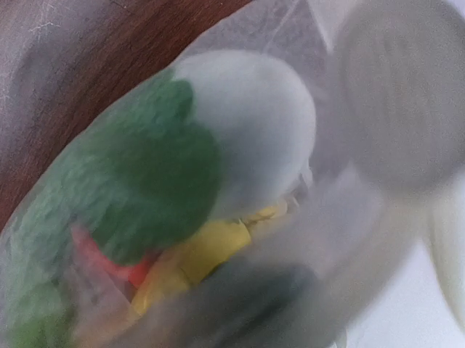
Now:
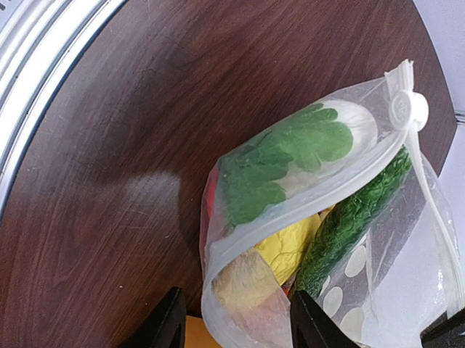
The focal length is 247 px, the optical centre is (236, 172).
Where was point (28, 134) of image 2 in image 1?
out of view
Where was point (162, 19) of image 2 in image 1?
out of view
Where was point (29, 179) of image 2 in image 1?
out of view
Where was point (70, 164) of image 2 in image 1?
out of view
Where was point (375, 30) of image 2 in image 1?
out of view
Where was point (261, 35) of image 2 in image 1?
out of view
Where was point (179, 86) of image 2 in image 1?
[85, 41]
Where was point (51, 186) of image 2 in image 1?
out of view
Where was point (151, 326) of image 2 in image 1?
on the gripper
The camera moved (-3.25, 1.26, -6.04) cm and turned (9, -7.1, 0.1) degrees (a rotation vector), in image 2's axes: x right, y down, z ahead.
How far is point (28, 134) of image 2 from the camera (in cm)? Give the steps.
In image 1: out of view, so can't triangulate
Depth by eye: about 16.8 cm
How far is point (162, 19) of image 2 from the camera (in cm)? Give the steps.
In image 1: out of view, so can't triangulate
Depth by eye: about 19.0 cm
